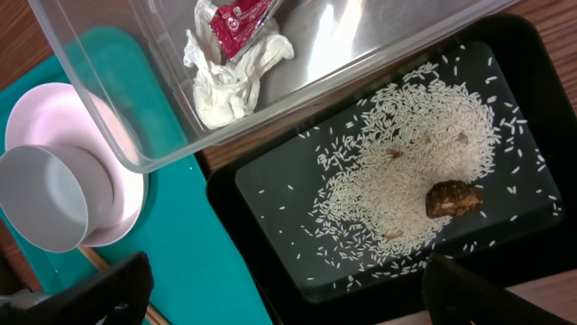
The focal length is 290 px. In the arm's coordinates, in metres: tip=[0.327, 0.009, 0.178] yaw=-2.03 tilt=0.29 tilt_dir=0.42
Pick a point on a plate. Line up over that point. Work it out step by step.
Plate: pixel (49, 120)
Where the gripper would land: (331, 151)
Offset right in the image ~ -0.323 m
Offset up in the image ~ 0.021 m
Image right, in the arm's axes = (cos(yaw), sin(yaw)) = (cos(-2.03), sin(-2.03)) = (-0.443, -0.896)
Image up, in the arm's axes = (-sin(yaw), cos(yaw)) = (0.896, -0.443)
Move = offset right * image right + offset up * image up = -0.323 * (-0.443, -0.896) + 0.021 * (0.896, -0.443) = (0.162, 0.280) m
New position = tip + move = (0.327, 0.009) + (0.162, 0.280) = (0.489, 0.289) m
Distance to move = sqrt(0.162**2 + 0.280**2) = 0.323 m
Lined up already (within 0.02 m)? 0.323 >= 0.02, so no
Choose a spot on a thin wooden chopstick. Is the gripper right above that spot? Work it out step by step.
Thin wooden chopstick: pixel (95, 258)
Where the gripper would land: (331, 151)
Offset right in the image ~ -0.291 m
Offset up in the image ~ -0.153 m
Image right, in the arm's axes = (cos(yaw), sin(yaw)) = (cos(-2.03), sin(-2.03)) = (-0.443, -0.896)
Image up, in the arm's axes = (-sin(yaw), cos(yaw)) = (0.896, -0.443)
Move = offset right * image right + offset up * image up = -0.291 * (-0.443, -0.896) + (-0.153) * (0.896, -0.443) = (-0.008, 0.329) m
New position = tip + move = (0.327, 0.009) + (-0.008, 0.329) = (0.319, 0.338) m
Distance to move = sqrt((-0.008)**2 + 0.329**2) = 0.329 m
Lined up (within 0.02 m)? 0.329 >= 0.02, so no
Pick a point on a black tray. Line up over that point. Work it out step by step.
Black tray: pixel (534, 254)
Where the gripper would land: (331, 151)
Offset right in the image ~ 0.167 m
Offset up in the image ~ -0.071 m
Image right, in the arm's axes = (cos(yaw), sin(yaw)) = (cos(-2.03), sin(-2.03)) = (-0.443, -0.896)
Image up, in the arm's axes = (-sin(yaw), cos(yaw)) = (0.896, -0.443)
Move = offset right * image right + offset up * image up = 0.167 * (-0.443, -0.896) + (-0.071) * (0.896, -0.443) = (-0.138, -0.118) m
New position = tip + move = (0.327, 0.009) + (-0.138, -0.118) = (0.189, -0.109) m
Distance to move = sqrt((-0.138)**2 + (-0.118)**2) = 0.182 m
Lined up already (within 0.02 m)? 0.182 >= 0.02, so no
